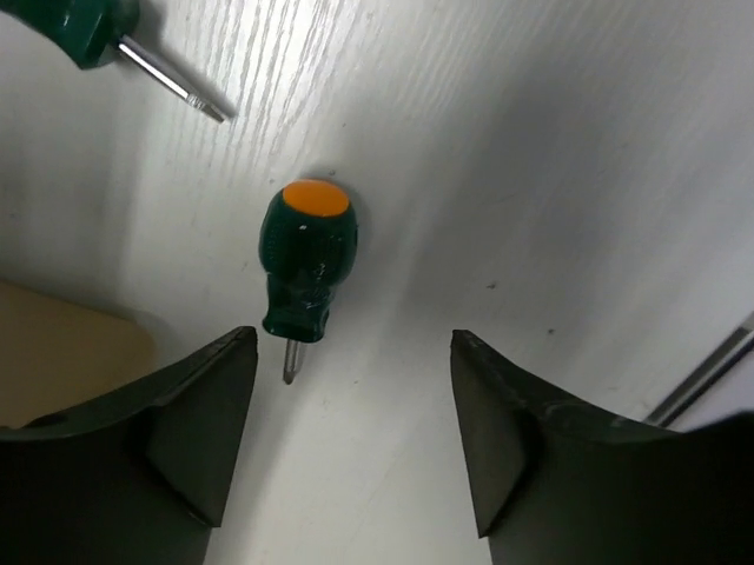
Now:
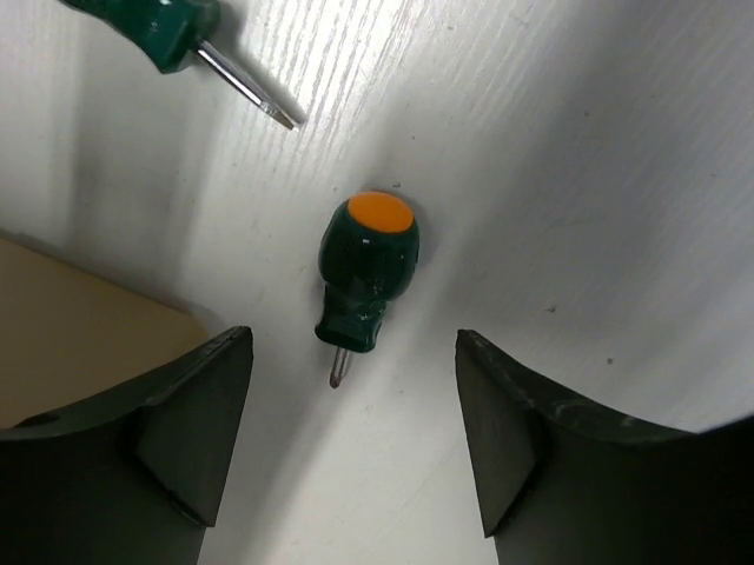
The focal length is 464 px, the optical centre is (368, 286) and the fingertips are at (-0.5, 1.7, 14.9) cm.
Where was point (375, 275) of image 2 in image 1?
[315, 260]
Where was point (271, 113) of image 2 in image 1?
[199, 107]
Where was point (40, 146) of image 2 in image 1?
out of view
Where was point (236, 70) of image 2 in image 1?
[160, 64]
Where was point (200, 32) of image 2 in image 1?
[119, 26]
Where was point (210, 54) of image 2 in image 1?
[131, 49]
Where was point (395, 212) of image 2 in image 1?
[330, 197]
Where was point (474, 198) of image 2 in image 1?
[407, 180]
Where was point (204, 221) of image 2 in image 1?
[141, 223]
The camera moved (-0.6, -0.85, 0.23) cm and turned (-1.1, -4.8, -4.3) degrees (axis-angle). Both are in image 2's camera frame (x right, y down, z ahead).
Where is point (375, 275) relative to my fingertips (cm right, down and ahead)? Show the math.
Match in image 1: (315, 260)
Lens distortion: small
With the camera's turn undone = (315, 260) rotated by (1.1, 4.8, 4.3) degrees = (356, 249)
Shift in y = 249 - 275 = -26 px
Pixels from centre = 249 - 286 = -37 px
Depth = (focal length * move down - pixels from centre * move ahead) / shift = (464 * (-0.85) - (-37) * 0.23) / (-26) = (-394.4 - (-8.51)) / (-26) = -385.89 / (-26) = 14.8 cm
Right of the camera = (x - centre x) * depth / focal length = (375 - 368) * 14.8 / 464 = 0.2 cm
Down from the camera = (y - centre y) * depth / focal length = (275 - 286) * 14.8 / 464 = -0.4 cm
From the fingertips = (right, down, depth) - fingertips = (0.2, -0.4, 14.8) - (-0.5, 1.7, 14.9) = (0.7, -2.1, -0.1) cm
Would the fingertips close on that exact spot? no
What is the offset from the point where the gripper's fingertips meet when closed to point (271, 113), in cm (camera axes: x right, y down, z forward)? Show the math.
Match in image 1: (199, 107)
Lens distortion: small
With the camera's turn undone = (199, 107) rotated by (1.1, 4.8, 4.3) degrees = (254, 91)
Shift in y = 91 - 113 = -22 px
Pixels from centre = 91 - 286 = -195 px
Depth = (focal length * move down - pixels from centre * move ahead) / shift = (464 * (-0.85) - (-195) * 0.23) / (-22) = (-394.4 - (-44.85)) / (-22) = -349.55 / (-22) = 15.9 cm
Right of the camera = (x - centre x) * depth / focal length = (271 - 368) * 15.9 / 464 = -3.3 cm
Down from the camera = (y - centre y) * depth / focal length = (113 - 286) * 15.9 / 464 = -5.9 cm
From the fingertips = (right, down, depth) - fingertips = (-3.3, -5.9, 15.9) - (-0.5, 1.7, 14.9) = (-2.8, -7.6, 1.0) cm
Would the fingertips close on that exact spot? no
